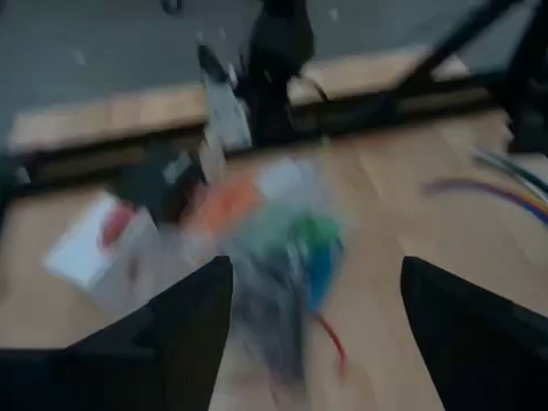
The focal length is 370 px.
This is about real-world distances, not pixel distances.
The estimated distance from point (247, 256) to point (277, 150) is 21.3 cm.
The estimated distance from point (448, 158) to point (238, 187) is 29.7 cm.
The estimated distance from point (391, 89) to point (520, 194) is 21.2 cm.
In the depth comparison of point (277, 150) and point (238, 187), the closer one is point (238, 187).
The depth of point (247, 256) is 36.2 cm.
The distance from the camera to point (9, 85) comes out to 200.4 cm.
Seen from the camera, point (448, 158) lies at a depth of 49.5 cm.
